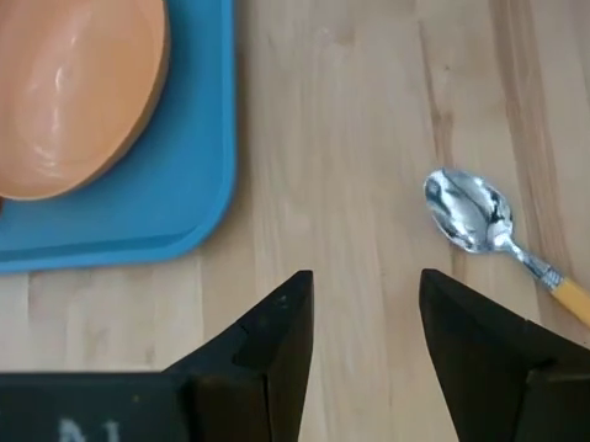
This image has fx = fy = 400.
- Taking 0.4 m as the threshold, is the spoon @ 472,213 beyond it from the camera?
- no
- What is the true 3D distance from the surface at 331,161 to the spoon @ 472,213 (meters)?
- 0.106 m
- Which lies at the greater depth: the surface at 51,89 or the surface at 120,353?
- the surface at 51,89
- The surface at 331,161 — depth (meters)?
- 0.289 m
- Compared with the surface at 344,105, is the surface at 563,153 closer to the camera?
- yes
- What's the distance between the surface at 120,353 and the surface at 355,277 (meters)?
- 0.209 m
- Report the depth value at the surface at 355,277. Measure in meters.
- 0.271 m
